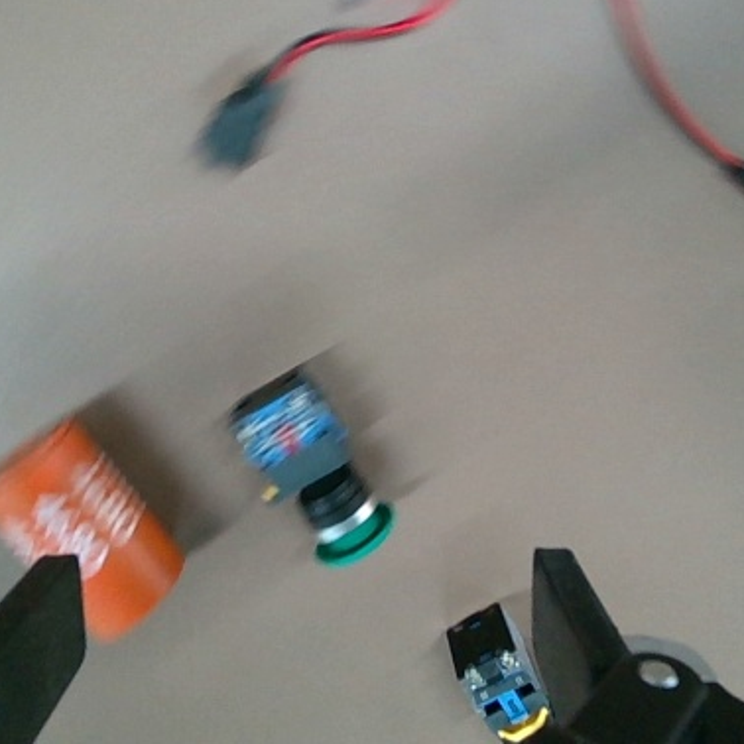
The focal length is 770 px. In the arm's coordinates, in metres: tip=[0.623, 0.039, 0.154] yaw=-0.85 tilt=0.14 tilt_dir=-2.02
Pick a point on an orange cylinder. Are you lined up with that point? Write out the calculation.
Orange cylinder: at (54, 498)
Spot straight below the gripper: (314, 342)
Offset right in the picture ≈ -0.100 m
Offset up in the picture ≈ -0.045 m
Picture right, in the arm's axes = (cos(yaw), sin(yaw)) = (cos(-0.85), sin(-0.85)) = (0.660, -0.751)
Picture up, in the arm's axes = (-sin(yaw), cos(yaw)) = (0.751, 0.660)
Move = offset right * picture right + offset up * picture up = -0.100 * (0.660, -0.751) + (-0.045) * (0.751, 0.660) = (-0.100, 0.045) m
Goal = tip + move = (0.623, 0.039) + (-0.100, 0.045) = (0.523, 0.084) m
Distance to move = sqrt((-0.100)^2 + 0.045^2) = 0.110 m
Lined up (within 0.02 m)? 0.110 >= 0.02, so no
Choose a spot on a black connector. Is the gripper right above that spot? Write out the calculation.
Black connector: at (233, 132)
Spot straight below the gripper: (314, 342)
Offset right in the picture ≈ -0.028 m
Offset up in the picture ≈ 0.089 m
Picture right, in the arm's axes = (cos(yaw), sin(yaw)) = (cos(-0.85), sin(-0.85)) = (0.660, -0.751)
Picture up, in the arm's axes = (-sin(yaw), cos(yaw)) = (0.751, 0.660)
Move = offset right * picture right + offset up * picture up = -0.028 * (0.660, -0.751) + 0.089 * (0.751, 0.660) = (0.048, 0.080) m
Goal = tip + move = (0.623, 0.039) + (0.048, 0.080) = (0.671, 0.119) m
Distance to move = sqrt(0.048^2 + 0.080^2) = 0.093 m
Lined up (within 0.02 m)? 0.093 >= 0.02, so no
